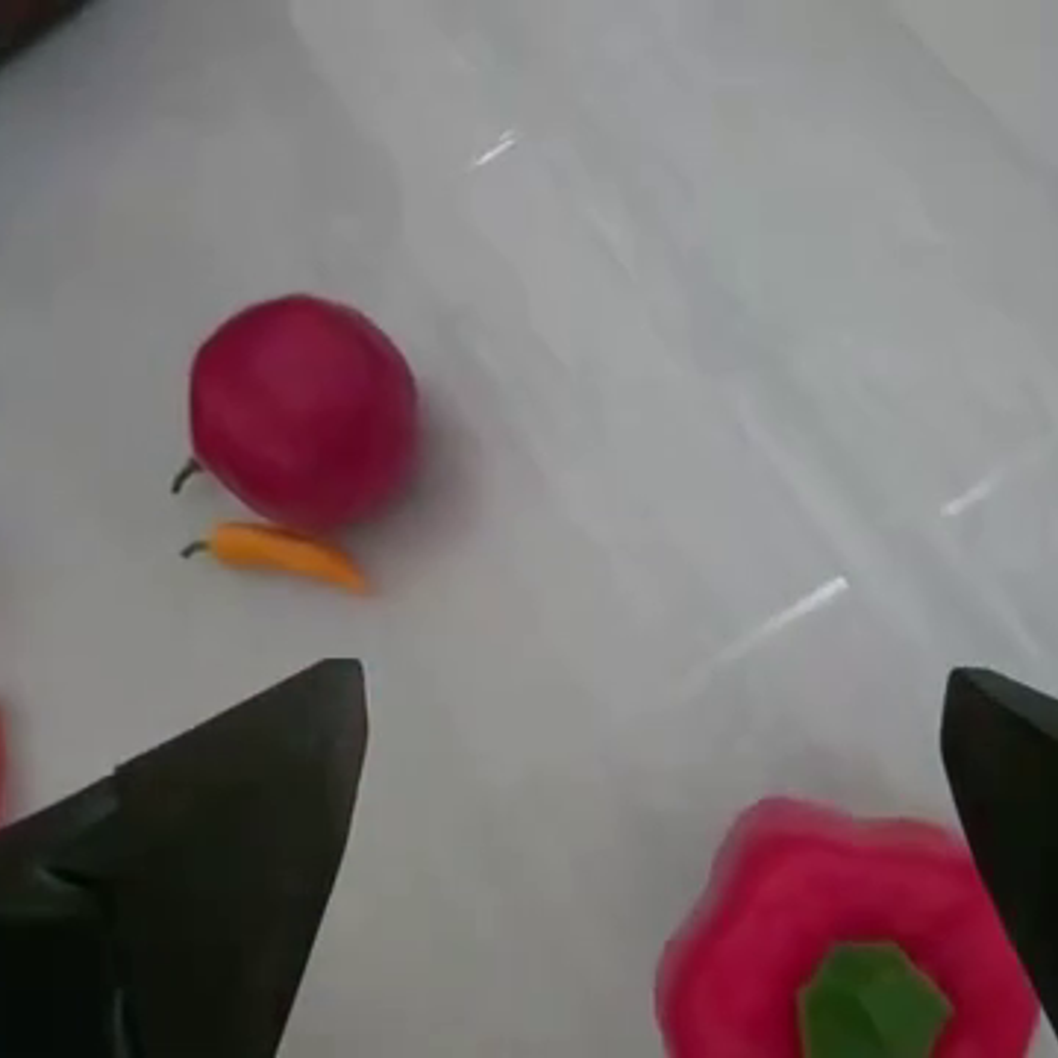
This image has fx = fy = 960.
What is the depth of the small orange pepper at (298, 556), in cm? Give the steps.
True span: about 5.1 cm
Edges: (207, 538), (359, 569)
Apparent span = sqrt((359 - 207)^2 + (569 - 538)^2) = 155 px
Distance = focal length * true span / apparent span = 960 * 5.1 / 155 = 31.6 cm
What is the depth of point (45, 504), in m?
0.338
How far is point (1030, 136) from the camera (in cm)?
28.6
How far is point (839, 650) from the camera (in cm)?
26.2
